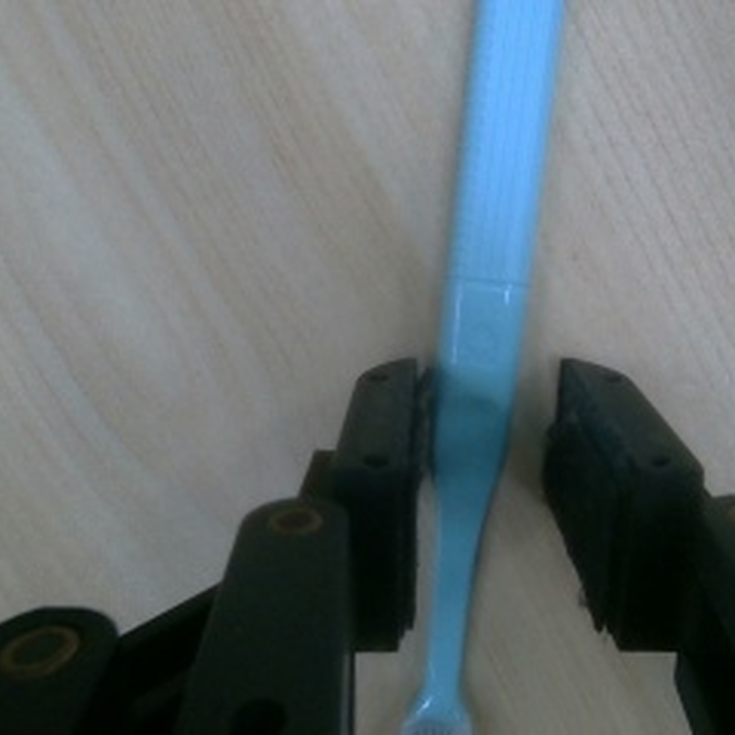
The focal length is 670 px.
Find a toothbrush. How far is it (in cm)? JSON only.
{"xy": [500, 185], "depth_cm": 9.7}
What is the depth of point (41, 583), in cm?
11.7
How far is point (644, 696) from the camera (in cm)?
11.7
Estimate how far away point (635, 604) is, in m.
0.072
